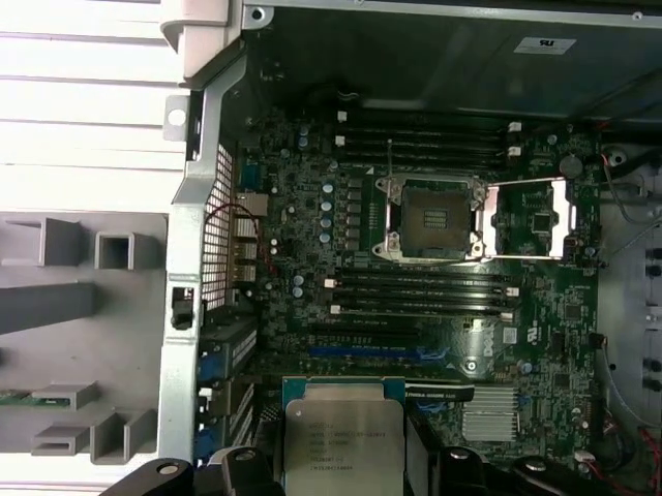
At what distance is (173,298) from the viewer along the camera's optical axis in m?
0.192

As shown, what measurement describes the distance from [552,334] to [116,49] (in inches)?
17.98

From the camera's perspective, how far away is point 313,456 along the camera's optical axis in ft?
0.461

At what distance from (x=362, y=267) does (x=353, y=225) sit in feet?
0.115

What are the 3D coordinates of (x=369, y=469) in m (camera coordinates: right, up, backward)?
(0.013, -0.075, -0.140)

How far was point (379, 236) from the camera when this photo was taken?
1.122 feet

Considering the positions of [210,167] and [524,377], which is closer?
[210,167]

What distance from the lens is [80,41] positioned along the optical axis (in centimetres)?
36.5

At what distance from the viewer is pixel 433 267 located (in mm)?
342

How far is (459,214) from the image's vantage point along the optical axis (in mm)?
343

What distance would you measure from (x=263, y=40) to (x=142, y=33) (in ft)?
0.624

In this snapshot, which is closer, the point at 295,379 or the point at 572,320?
the point at 295,379

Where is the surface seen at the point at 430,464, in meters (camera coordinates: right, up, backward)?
(0.027, -0.057, -0.110)

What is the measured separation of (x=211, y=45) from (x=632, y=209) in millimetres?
374

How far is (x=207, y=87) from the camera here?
8.30 inches

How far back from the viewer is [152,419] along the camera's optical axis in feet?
1.143

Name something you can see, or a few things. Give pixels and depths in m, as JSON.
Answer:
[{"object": "cpu", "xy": [344, 446], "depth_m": 0.141}]
